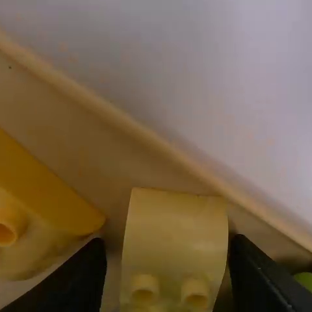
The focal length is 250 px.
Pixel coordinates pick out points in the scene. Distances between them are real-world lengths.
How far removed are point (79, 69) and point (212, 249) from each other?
66mm

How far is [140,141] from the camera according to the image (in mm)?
81

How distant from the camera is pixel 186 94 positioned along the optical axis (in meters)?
0.078

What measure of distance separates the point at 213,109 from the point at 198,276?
0.051 meters

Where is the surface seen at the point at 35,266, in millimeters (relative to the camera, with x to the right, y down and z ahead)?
(-38, 35, 81)

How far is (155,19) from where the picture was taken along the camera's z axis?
70 millimetres

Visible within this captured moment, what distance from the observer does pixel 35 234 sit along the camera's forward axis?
7.4cm

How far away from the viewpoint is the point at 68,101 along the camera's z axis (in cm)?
7.7

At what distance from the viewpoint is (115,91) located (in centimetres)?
7.9

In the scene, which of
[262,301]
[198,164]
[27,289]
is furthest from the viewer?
[27,289]

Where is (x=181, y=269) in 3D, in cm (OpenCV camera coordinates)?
(0.8, 3.4, 7.4)

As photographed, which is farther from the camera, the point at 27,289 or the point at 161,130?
the point at 27,289

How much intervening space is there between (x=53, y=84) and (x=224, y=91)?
5.1 centimetres

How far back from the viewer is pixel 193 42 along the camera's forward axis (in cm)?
7.2

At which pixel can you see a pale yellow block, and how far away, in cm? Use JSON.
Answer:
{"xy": [175, 230], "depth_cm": 7.3}

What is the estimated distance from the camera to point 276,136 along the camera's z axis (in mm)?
82
